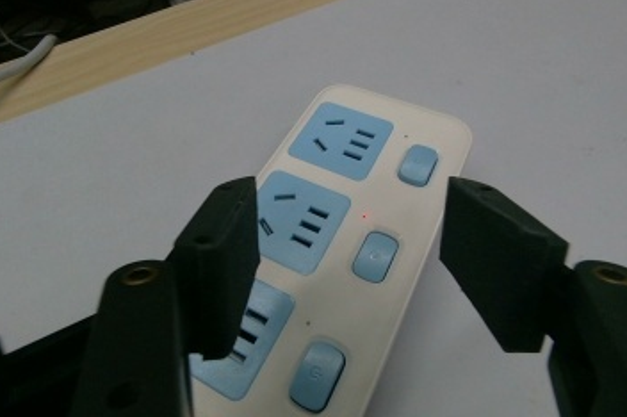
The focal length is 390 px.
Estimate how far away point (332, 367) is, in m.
0.111
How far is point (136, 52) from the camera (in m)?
0.281
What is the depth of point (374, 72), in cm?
22.1
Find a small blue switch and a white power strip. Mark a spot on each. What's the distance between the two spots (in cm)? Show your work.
Small blue switch: at (417, 166), depth ≈ 14.6 cm
White power strip: at (367, 157), depth ≈ 15.2 cm
Difference across the image ≈ 1.9 cm
Depth difference = 15.2 - 14.6 = 0.6 cm
Total distance = √(difference across the image² + depth difference²) = √(1.9² + 0.6²) = 2.0 cm
